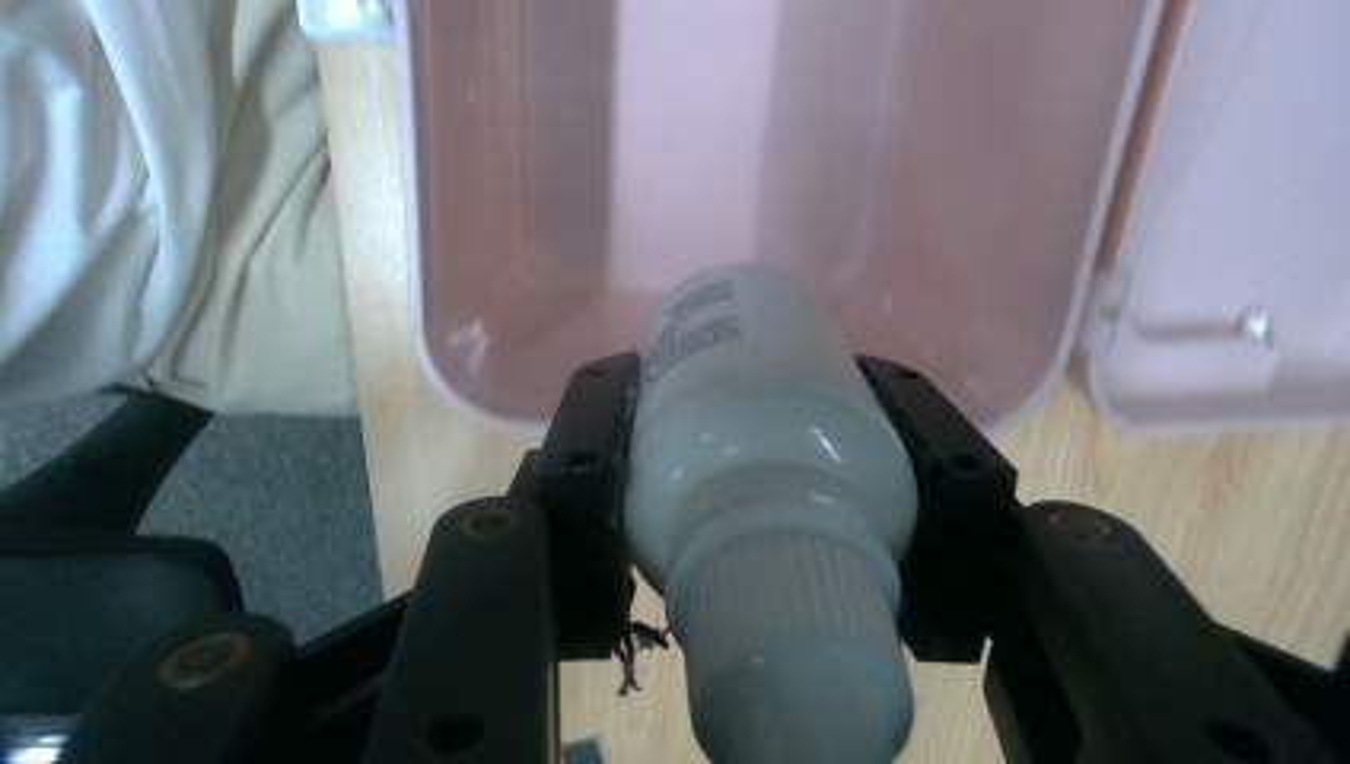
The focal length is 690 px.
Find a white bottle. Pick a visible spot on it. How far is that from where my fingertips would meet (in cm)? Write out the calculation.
Where the fingertips would meet: at (728, 421), depth ≈ 11.2 cm
White bottle: at (772, 504), depth ≈ 6.8 cm
Ahead = object depth − fingertip depth = 6.8 − 11.2 = -4.4 cm
Right of the fingertips ≈ 0.1 cm
Down from the fingertips ≈ 0.6 cm
Distance = √(ahead² + right² + down²) = √((-4.4)² + 0.1² + 0.6²) = 4.4 cm
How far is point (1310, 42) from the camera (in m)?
0.218
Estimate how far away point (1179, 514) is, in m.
0.347
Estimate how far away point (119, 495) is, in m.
0.412
